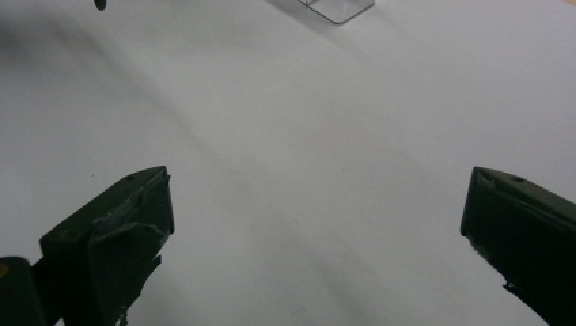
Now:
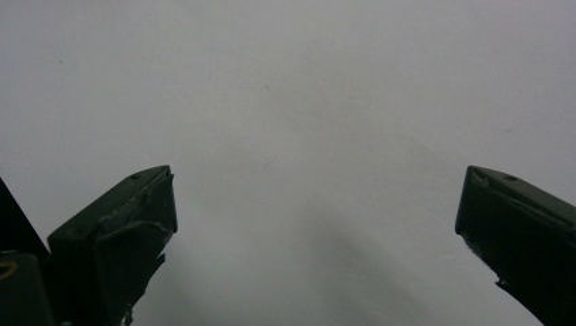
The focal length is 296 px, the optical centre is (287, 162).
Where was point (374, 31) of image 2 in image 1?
[400, 162]
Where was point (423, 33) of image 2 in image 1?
[447, 166]
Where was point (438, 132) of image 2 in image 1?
[466, 284]
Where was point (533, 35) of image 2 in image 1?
[555, 176]
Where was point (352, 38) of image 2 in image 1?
[379, 169]
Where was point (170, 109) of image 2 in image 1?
[197, 239]
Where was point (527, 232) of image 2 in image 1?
on the gripper
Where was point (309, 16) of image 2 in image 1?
[336, 141]
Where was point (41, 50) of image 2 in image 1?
[74, 163]
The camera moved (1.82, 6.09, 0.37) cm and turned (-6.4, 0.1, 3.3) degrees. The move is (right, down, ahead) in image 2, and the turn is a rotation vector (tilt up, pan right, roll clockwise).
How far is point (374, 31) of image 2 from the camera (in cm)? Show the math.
In image 1: (400, 162)
Lens distortion: small
With the camera's turn undone = (400, 162) rotated by (6.4, -0.1, -3.3) degrees = (399, 122)
Disparity in y = 122 - 31 = 91 px
Pixels from centre = 122 - 162 = -40 px
Depth = (focal length × move down - pixels from centre × move ahead) / disparity = (296 × 6.09 - (-40) × 0.37) / 91 = (1802.64 - (-14.8)) / 91 = 1817.44 / 91 = 20.0 cm
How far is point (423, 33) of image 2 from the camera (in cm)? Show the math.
In image 1: (447, 166)
Lens distortion: small
With the camera's turn undone = (447, 166) rotated by (6.4, -0.1, -3.3) degrees = (446, 124)
Disparity in y = 124 - 33 = 91 px
Pixels from centre = 124 - 162 = -38 px
Depth = (focal length × move down - pixels from centre × move ahead) / disparity = (296 × 6.09 - (-38) × 0.37) / 91 = (1802.64 - (-14.06)) / 91 = 1816.7 / 91 = 20.0 cm
